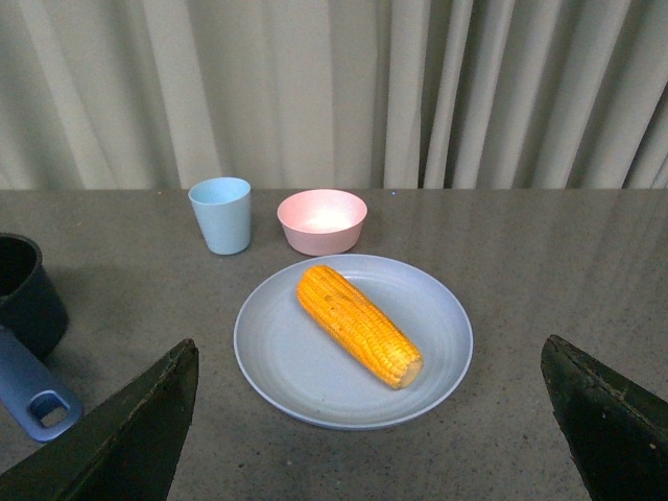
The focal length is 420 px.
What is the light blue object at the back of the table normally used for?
Holding drinks

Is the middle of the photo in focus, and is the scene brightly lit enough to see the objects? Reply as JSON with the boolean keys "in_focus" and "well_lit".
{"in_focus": true, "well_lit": true}

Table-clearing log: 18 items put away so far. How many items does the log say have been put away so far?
The log says 18 items have been put away so far.

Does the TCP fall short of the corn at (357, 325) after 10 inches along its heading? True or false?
false

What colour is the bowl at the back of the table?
Light pink

